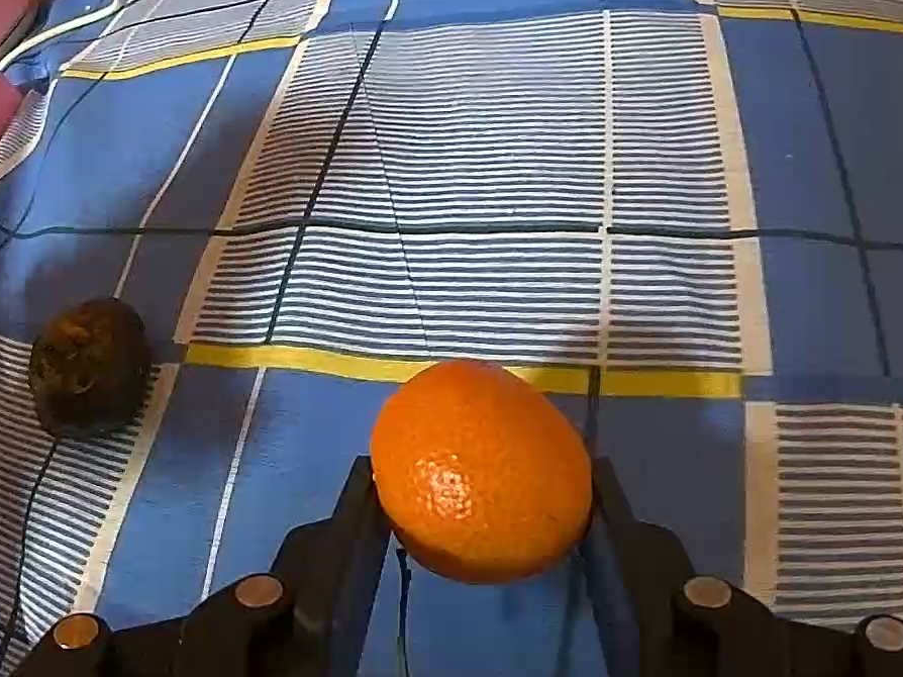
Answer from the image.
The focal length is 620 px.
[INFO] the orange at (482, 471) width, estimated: 4 cm
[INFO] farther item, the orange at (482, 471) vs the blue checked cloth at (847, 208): The blue checked cloth
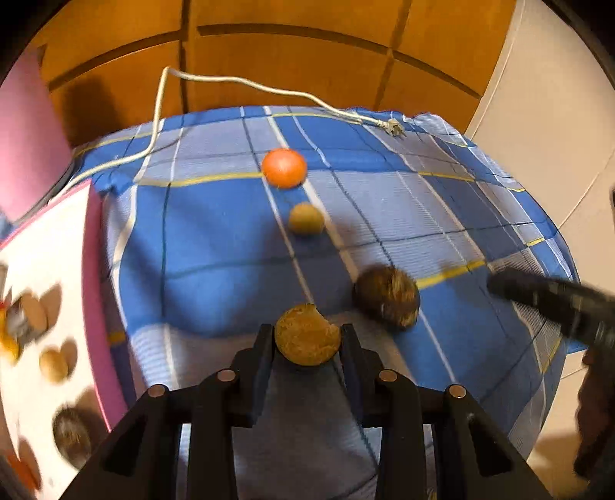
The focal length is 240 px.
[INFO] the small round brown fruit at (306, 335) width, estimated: 3 cm
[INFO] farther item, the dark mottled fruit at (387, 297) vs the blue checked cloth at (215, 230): The blue checked cloth
